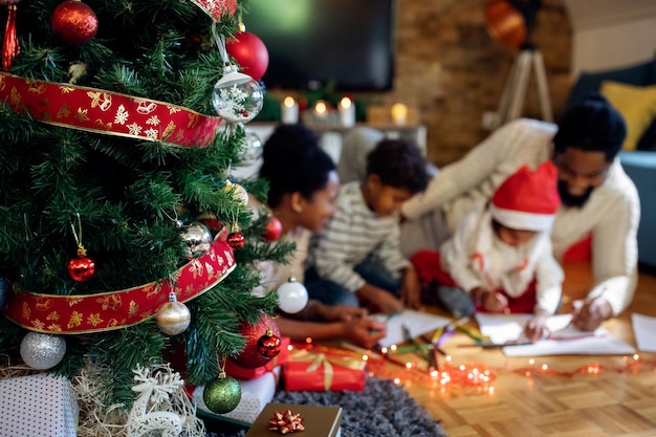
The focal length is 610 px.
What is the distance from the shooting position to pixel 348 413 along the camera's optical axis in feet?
3.82

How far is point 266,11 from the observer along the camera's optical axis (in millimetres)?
3604

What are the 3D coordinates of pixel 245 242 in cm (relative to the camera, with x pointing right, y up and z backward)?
(-15, -4, -112)

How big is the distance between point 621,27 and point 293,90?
1.94m

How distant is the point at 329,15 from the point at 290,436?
321 cm

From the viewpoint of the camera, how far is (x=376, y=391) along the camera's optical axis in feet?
4.14

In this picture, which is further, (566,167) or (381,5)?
(381,5)

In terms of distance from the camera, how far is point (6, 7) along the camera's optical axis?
0.84 m

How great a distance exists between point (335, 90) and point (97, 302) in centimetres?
306

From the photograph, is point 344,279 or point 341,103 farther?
point 341,103

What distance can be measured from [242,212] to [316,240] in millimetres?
857

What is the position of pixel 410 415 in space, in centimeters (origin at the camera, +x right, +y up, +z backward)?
(16, -37, -115)

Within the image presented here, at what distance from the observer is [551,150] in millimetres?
1821

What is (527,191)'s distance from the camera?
5.28ft

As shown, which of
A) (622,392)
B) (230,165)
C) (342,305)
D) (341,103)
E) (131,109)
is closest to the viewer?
(131,109)

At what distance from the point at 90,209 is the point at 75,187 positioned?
0.06 m

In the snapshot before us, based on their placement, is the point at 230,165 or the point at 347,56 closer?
the point at 230,165

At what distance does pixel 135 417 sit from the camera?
34.6 inches

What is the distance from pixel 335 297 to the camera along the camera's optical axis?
1730mm

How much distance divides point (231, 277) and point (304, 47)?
9.51 feet

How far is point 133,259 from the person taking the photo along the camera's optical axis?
2.93ft

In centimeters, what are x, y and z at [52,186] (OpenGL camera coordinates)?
(-37, 4, -82)

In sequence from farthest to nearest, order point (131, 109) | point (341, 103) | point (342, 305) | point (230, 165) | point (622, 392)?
1. point (341, 103)
2. point (342, 305)
3. point (622, 392)
4. point (230, 165)
5. point (131, 109)
